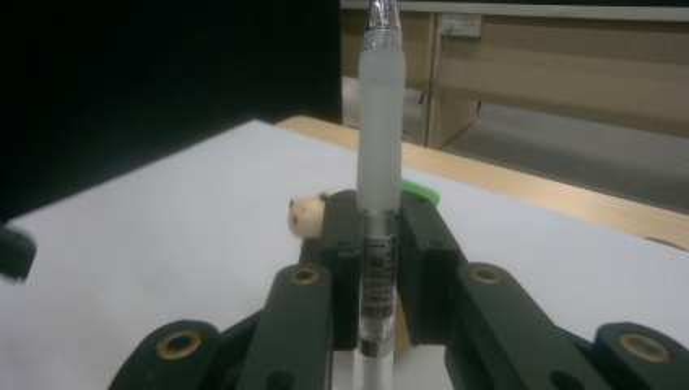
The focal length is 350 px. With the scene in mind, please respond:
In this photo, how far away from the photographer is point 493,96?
1.534 metres

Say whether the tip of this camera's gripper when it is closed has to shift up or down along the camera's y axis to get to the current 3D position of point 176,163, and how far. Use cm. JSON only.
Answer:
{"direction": "up", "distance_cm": 4.9}

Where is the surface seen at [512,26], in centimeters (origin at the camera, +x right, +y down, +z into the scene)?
(64.7, -64.4, 134.3)

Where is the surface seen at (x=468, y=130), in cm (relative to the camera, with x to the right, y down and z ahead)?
(75.4, -38.8, 212.7)

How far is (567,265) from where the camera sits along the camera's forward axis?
28.6 cm

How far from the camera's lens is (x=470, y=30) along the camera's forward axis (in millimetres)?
1415

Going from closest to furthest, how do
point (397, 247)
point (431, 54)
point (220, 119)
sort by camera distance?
point (397, 247) → point (220, 119) → point (431, 54)

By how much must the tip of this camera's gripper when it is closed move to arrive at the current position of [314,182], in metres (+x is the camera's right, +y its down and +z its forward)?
(-0.043, -0.021, 0.301)

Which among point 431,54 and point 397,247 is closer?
point 397,247

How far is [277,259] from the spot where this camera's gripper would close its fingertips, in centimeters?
21.5

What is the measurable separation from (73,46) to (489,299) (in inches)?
33.96

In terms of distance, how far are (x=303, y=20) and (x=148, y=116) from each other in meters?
0.589

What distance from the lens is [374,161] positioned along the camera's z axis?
0.087m

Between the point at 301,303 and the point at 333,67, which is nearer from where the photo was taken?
the point at 301,303

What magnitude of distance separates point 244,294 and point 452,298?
237 mm

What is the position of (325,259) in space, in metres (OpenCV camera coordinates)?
(-0.004, 0.014, 0.075)

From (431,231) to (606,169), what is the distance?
2.036 meters

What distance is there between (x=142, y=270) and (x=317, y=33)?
3.555ft

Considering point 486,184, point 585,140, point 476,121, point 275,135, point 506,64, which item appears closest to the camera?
point 486,184

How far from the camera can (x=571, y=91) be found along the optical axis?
1353mm

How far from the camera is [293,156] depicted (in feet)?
1.548

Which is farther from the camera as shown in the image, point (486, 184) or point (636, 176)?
point (636, 176)

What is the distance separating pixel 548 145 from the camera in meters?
1.924

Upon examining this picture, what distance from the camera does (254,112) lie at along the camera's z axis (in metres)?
1.074

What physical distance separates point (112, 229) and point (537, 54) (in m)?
1.510

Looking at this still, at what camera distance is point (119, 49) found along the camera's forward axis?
2.380ft

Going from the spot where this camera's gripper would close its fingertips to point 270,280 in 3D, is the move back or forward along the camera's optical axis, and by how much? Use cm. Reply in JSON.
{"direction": "forward", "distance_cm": 17.8}
